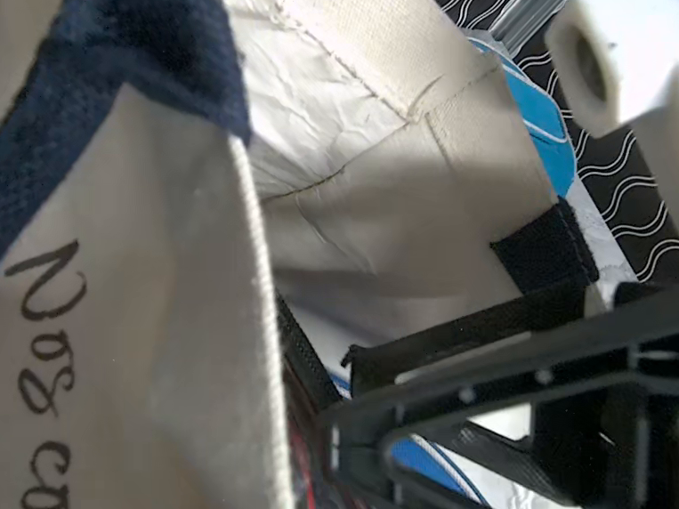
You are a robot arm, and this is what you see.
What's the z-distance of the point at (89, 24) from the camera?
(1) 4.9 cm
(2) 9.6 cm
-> 2
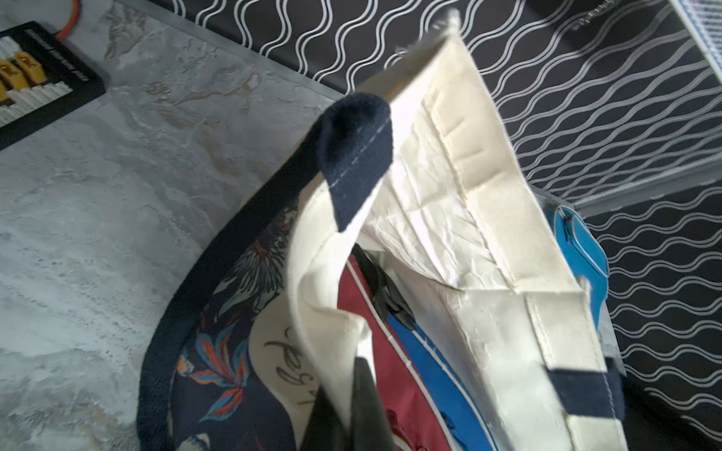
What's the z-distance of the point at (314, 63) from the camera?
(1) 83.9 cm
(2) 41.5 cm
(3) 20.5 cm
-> 2
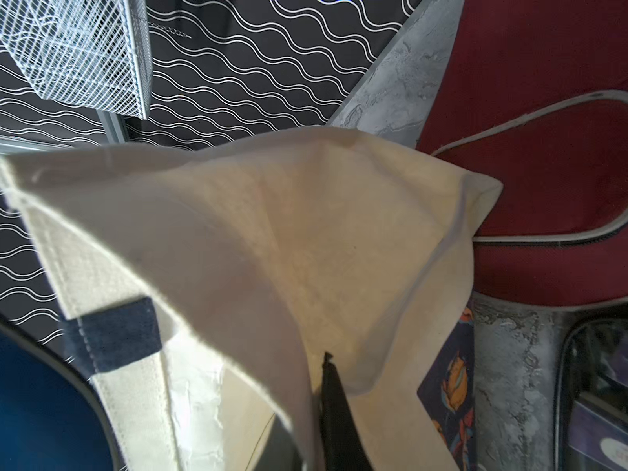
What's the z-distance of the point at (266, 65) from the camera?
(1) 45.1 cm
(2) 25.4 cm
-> 1
